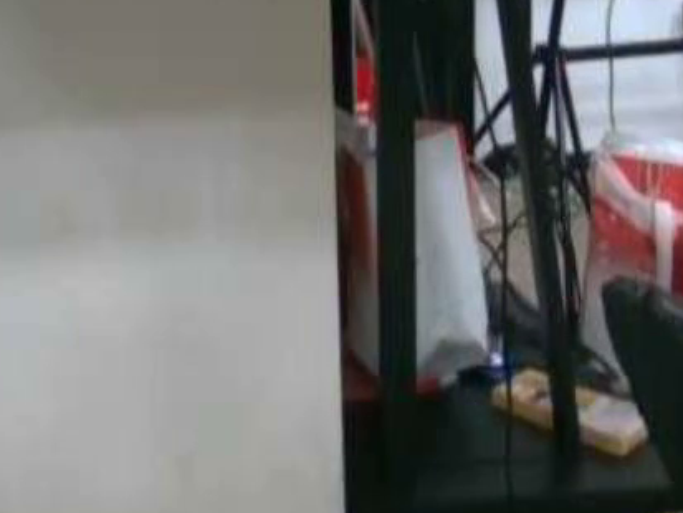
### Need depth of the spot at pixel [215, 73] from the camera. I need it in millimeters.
Approximately 774 millimeters.

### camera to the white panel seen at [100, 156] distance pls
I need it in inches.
Depth: 30.4 inches.

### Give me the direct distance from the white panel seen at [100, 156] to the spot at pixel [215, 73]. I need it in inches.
The distance is about 5.1 inches.

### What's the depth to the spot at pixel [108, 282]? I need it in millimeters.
That's 799 millimeters.

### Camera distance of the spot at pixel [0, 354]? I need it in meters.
It's roughly 0.799 meters from the lens.

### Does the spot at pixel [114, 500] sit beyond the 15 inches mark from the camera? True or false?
True

